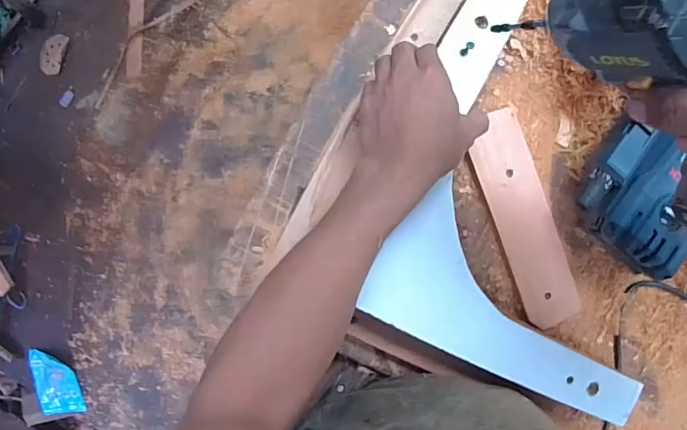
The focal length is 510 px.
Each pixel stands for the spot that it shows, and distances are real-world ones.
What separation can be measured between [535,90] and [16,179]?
1438mm

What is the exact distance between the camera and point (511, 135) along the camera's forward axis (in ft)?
1.62

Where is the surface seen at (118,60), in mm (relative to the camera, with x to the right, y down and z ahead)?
(-661, -435, 1307)

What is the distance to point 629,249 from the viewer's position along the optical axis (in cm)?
42.5

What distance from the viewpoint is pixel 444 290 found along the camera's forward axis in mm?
431

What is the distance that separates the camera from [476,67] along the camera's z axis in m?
0.44

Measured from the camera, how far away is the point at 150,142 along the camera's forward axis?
4.302 feet

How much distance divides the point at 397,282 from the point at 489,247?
123 millimetres

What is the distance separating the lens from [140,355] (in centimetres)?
132.0

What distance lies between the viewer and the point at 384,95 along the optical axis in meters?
0.41

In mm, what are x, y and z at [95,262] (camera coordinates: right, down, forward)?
(-706, 126, 1298)

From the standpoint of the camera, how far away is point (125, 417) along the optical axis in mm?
1320

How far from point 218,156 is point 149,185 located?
20.9cm

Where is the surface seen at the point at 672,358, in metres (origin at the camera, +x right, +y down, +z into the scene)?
(0.394, 0.179, 0.502)

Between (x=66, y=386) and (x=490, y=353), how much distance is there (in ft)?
4.48

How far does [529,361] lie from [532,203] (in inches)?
6.32

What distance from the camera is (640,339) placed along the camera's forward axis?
50.8 centimetres
